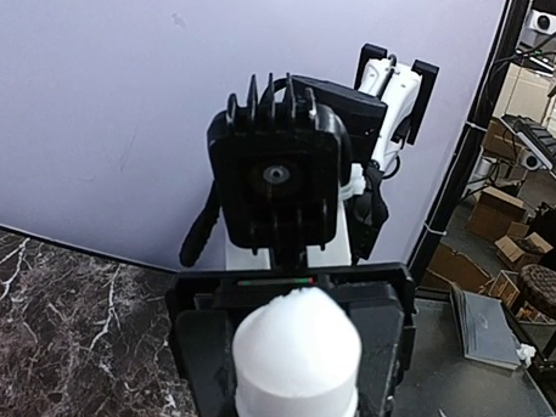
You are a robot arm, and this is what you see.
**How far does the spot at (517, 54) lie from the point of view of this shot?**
58.3 cm

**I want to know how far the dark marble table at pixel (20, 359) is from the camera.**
41.8 cm

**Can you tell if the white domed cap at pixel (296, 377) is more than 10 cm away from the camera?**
no

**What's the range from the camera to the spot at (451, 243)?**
309.8 cm

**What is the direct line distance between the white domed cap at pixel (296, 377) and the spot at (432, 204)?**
70.9 cm

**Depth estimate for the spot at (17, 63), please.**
57.6 cm

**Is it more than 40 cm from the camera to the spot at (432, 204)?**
yes

